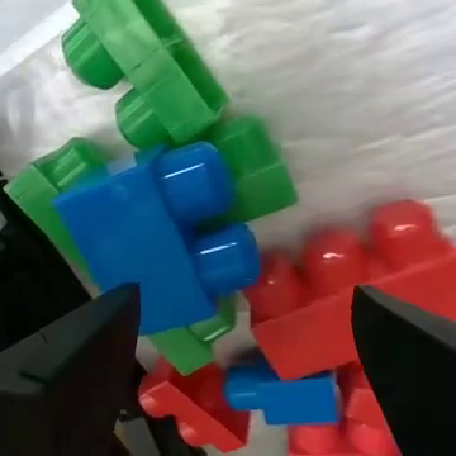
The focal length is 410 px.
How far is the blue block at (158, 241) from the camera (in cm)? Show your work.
Physical span ≈ 6.0 cm
Opposite edges: (94, 277), (233, 200)
Span in pixels = √((233 − 94)² + (277 − 200)²) = 159 px
Depth = focal length × physical span ÷ span in pixels = 410 × 6.0 ÷ 159 = 15.5 cm
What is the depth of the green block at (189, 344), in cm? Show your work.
Physical span ≈ 3.9 cm
Opposite edges: (165, 357), (235, 322)
Span in pixels = √((235 − 165)² + (357 − 322)²) = 78 px
Depth = focal length × physical span ÷ span in pixels = 410 × 3.9 ÷ 78 = 20.5 cm
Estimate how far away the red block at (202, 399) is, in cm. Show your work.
Physical span ≈ 4.1 cm
Opposite edges: (179, 431), (223, 372)
Span in pixels = √((223 − 179)² + (431 − 372)²) = 74 px
Depth = focal length × physical span ÷ span in pixels = 410 × 4.1 ÷ 74 = 22.7 cm
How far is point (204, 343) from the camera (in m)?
0.20
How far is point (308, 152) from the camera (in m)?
0.18
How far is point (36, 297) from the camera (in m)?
0.20
